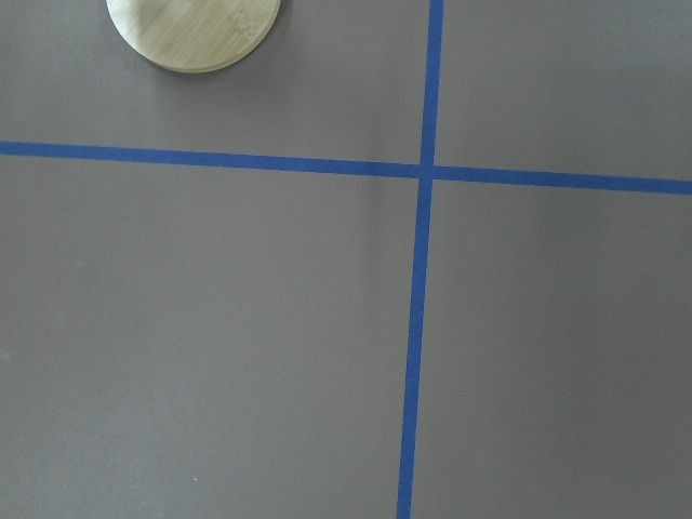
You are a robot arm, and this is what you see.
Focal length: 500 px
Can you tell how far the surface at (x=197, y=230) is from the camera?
36.7 cm
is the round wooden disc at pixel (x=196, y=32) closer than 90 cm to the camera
yes
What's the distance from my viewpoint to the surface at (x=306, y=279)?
36.4 cm
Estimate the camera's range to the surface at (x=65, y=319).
37.0 cm
